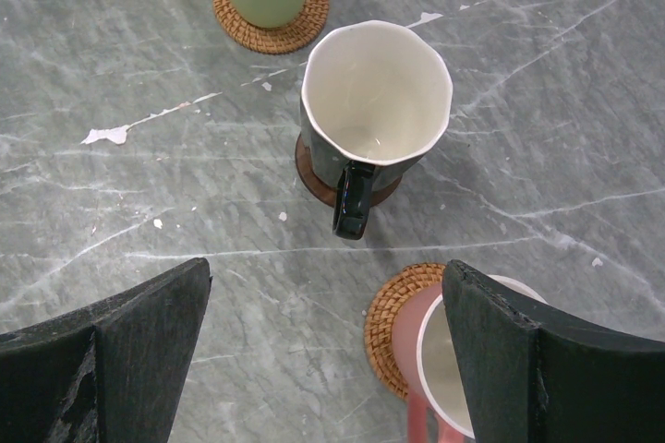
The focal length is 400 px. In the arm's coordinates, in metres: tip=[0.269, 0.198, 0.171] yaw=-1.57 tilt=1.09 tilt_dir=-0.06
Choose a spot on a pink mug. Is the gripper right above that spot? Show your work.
Pink mug: pixel (413, 332)
Going straight down, the gripper lands at: (311, 290)
Gap right in the image ≈ 0.051 m
Gap up in the image ≈ -0.027 m
Image right, in the arm's axes = (cos(yaw), sin(yaw)) = (cos(-1.57), sin(-1.57)) = (0.001, -1.000)
Image up, in the arm's axes = (-sin(yaw), cos(yaw)) = (1.000, 0.001)
Move = gap right * image right + gap up * image up = 0.051 * (0.001, -1.000) + (-0.027) * (1.000, 0.001) = (-0.027, -0.051) m
Target = tip + move = (0.269, 0.198) + (-0.027, -0.051) = (0.242, 0.147) m
Length of the move = sqrt((-0.027)^2 + (-0.051)^2) = 0.058 m
Lined up (within 0.02 m)? 0.058 >= 0.02, so no
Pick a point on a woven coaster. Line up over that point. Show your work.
Woven coaster: pixel (418, 276)
Going straight down, the gripper lands at: (311, 290)
Gap right in the image ≈ 0.083 m
Gap up in the image ≈ 0.011 m
Image right, in the arm's axes = (cos(yaw), sin(yaw)) = (cos(-1.57), sin(-1.57)) = (0.001, -1.000)
Image up, in the arm's axes = (-sin(yaw), cos(yaw)) = (1.000, 0.001)
Move = gap right * image right + gap up * image up = 0.083 * (0.001, -1.000) + 0.011 * (1.000, 0.001) = (0.011, -0.083) m
Target = tip + move = (0.269, 0.198) + (0.011, -0.083) = (0.280, 0.115) m
Length of the move = sqrt(0.011^2 + (-0.083)^2) = 0.084 m
Lined up already (within 0.02 m)? 0.084 >= 0.02, so no
